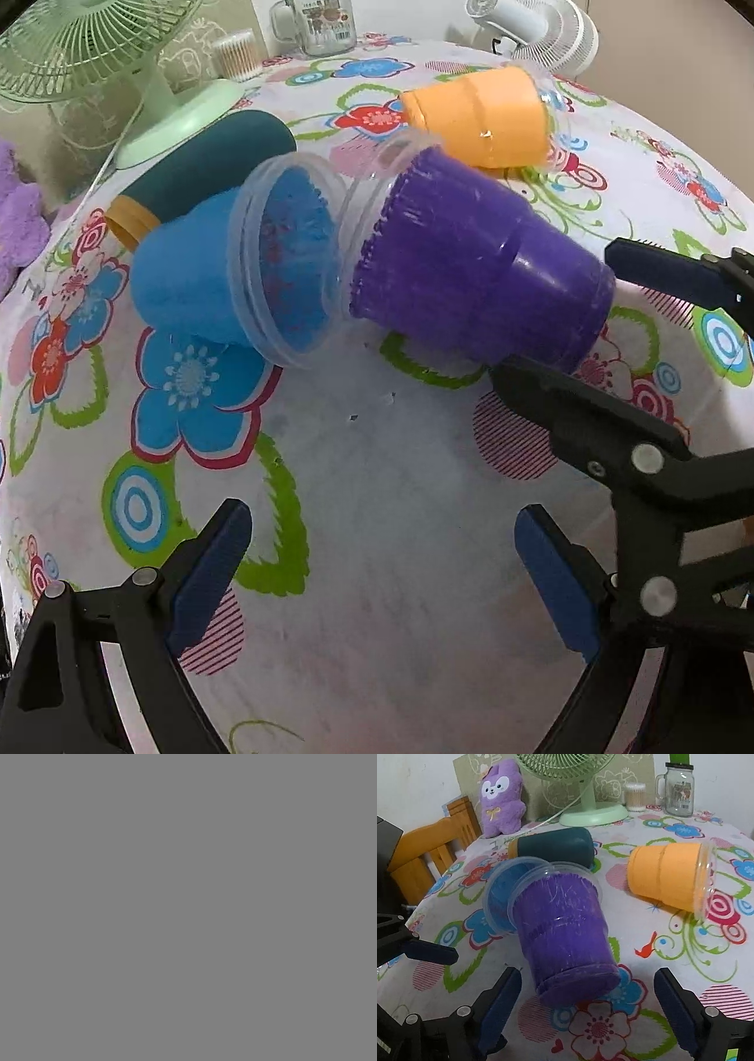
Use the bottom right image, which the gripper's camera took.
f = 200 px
farther target (the purple cup at [563, 935], the wooden chair at [427, 850]) ... wooden chair
Euclidean the dark teal cup at [556, 848]–the purple cup at [563, 935] (cm) ... 16
the cotton-swab tub at [635, 796] distance from viewpoint (cm) ... 44
